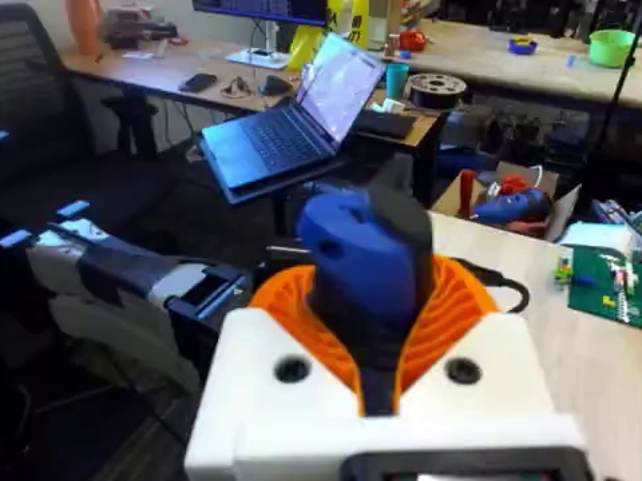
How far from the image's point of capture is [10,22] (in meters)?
1.727

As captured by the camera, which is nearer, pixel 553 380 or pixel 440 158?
pixel 553 380

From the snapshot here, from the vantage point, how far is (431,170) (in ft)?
5.774

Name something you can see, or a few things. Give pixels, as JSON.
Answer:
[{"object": "screwdriver", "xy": [364, 267]}]

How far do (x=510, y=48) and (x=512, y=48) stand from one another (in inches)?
0.54

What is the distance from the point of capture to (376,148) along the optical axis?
4.716 feet

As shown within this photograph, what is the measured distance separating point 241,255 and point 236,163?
1.161 meters

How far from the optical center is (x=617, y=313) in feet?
2.179

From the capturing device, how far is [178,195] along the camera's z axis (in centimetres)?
258.0

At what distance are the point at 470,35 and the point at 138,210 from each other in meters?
1.918

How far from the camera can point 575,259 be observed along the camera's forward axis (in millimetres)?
768

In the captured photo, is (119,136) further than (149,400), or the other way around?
(119,136)

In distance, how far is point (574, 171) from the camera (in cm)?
255.9

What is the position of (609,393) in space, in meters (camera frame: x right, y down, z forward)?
(0.342, 0.183, 0.557)

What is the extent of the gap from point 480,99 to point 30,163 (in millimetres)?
2387

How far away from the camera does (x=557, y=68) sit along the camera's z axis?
2086mm

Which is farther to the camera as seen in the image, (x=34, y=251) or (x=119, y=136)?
(x=119, y=136)

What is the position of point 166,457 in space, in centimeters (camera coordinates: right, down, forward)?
(-43.2, 61.3, 143.0)
